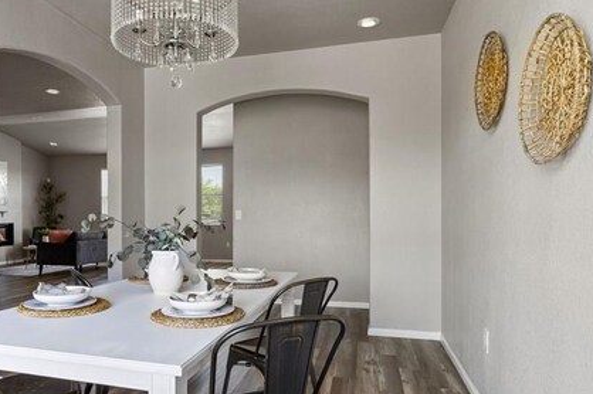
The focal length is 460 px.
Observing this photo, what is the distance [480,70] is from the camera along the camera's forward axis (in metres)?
2.71

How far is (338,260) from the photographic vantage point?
5.59 metres

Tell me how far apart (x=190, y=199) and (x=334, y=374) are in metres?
2.29

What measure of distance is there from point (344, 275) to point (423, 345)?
1.73m

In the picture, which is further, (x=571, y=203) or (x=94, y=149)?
(x=94, y=149)

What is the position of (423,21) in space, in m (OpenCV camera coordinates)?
(1.00, -1.40, 3.95)

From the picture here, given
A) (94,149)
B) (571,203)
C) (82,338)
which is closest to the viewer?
(82,338)

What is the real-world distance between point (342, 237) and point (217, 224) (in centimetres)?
501

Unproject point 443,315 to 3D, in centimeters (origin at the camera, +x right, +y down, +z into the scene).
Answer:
(122, 101, 402)

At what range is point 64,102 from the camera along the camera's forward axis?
671 cm

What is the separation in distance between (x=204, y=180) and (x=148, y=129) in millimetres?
6126

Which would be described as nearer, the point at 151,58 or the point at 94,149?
the point at 151,58

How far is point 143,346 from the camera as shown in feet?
4.15

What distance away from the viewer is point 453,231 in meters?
3.58

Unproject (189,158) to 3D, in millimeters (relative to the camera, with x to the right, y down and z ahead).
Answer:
(-1091, -390, 4590)

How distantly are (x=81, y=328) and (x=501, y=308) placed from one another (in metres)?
1.90

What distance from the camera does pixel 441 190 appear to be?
162 inches

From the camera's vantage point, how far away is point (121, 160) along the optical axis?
4199 millimetres

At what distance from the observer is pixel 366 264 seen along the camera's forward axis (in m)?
5.53

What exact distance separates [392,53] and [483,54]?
170 centimetres

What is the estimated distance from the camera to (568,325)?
1601 millimetres

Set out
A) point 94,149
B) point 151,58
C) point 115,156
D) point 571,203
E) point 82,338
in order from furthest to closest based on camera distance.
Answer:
point 94,149 → point 115,156 → point 151,58 → point 571,203 → point 82,338

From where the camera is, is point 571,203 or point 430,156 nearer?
point 571,203
